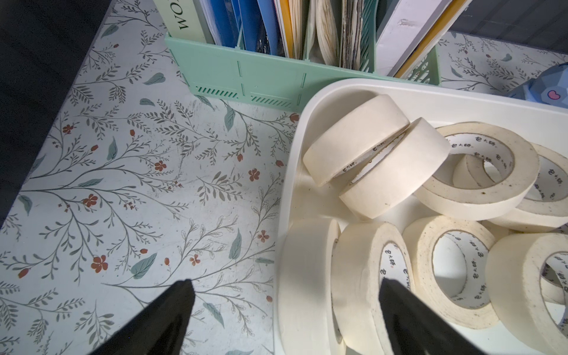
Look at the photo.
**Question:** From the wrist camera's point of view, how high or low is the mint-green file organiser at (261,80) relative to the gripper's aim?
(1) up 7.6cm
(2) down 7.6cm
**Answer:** (1)

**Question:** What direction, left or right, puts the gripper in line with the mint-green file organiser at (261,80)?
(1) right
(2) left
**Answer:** (2)

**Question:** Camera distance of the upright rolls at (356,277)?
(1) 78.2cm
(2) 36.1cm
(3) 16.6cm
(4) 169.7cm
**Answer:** (3)

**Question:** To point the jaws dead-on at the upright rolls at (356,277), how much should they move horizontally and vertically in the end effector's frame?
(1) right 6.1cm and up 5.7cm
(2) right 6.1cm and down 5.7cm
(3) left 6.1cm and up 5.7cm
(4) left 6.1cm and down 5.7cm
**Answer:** (2)

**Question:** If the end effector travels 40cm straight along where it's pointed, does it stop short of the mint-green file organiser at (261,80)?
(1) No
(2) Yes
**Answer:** (1)

